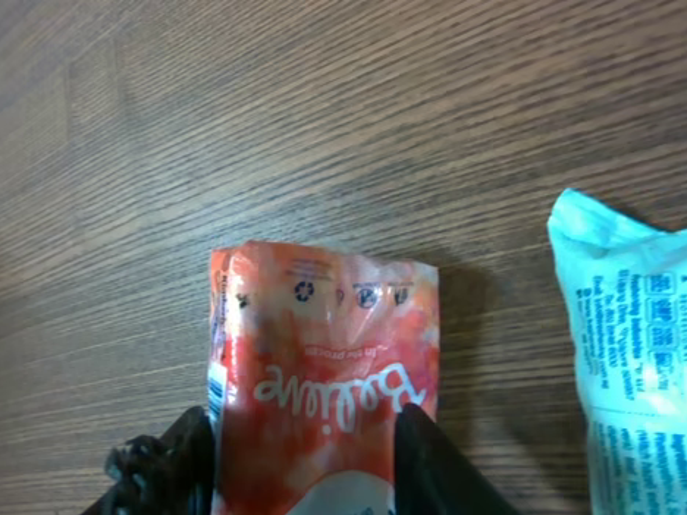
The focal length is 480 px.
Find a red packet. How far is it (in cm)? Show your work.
Position in the image: (326, 316)
Edge pixels: (209, 385), (436, 385)
Size in the image = 436 - 209 = 227 px
Real size ≈ 5.0 cm
Depth = focal length × real size / size in the image = 480 × 5.0 / 227 = 10.6 cm
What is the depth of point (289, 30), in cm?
16.3
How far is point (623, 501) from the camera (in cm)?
8.5
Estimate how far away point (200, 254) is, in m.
0.175
